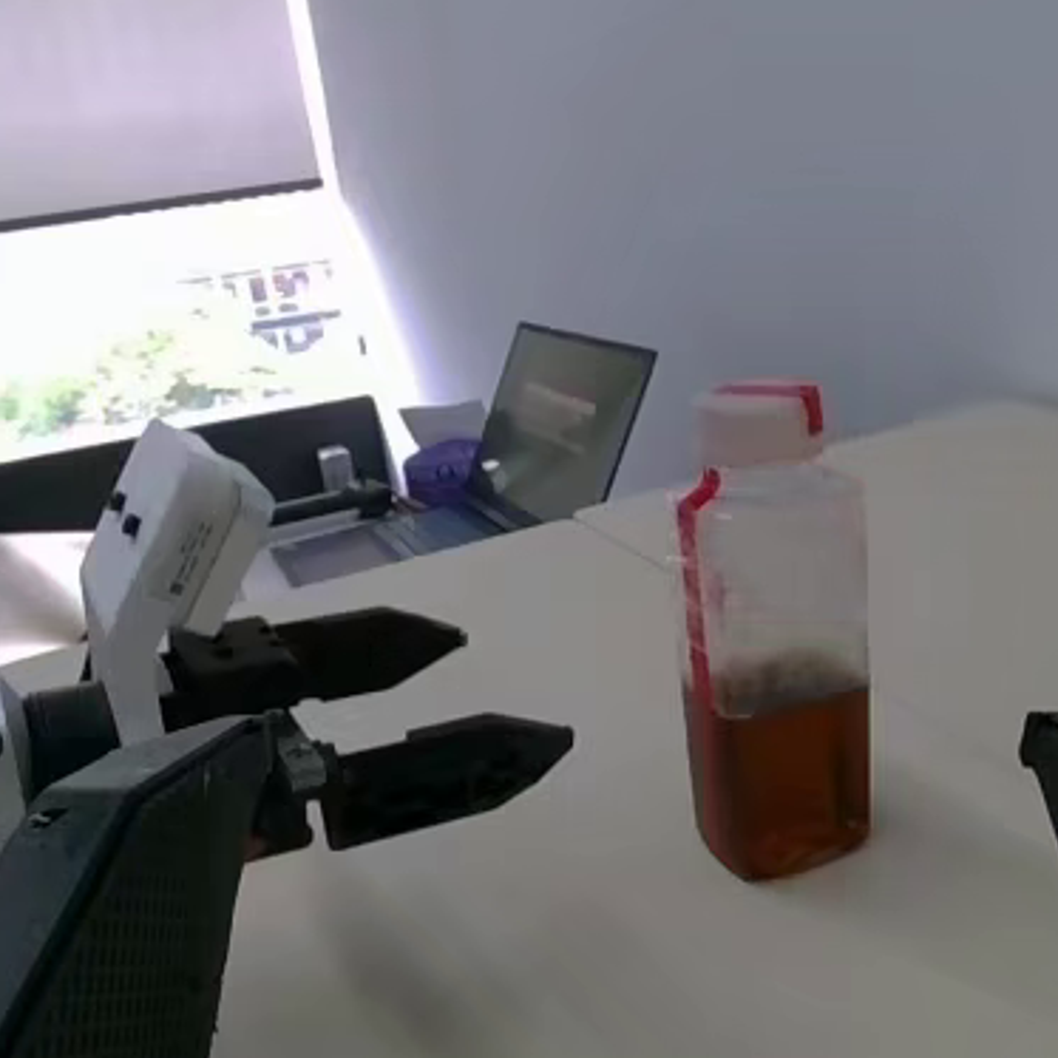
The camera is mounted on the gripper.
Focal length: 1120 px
Please say whether the bottle is too wide for gripper fingers that open to 13 centimetres. (yes/no)
No.
To get to the bottle in this view, which way must the laptop slide, left or right?
Right.
What is the depth of the cap at <750, 421> relative to the laptop, as seen from the camera: farther or closer?
Closer.
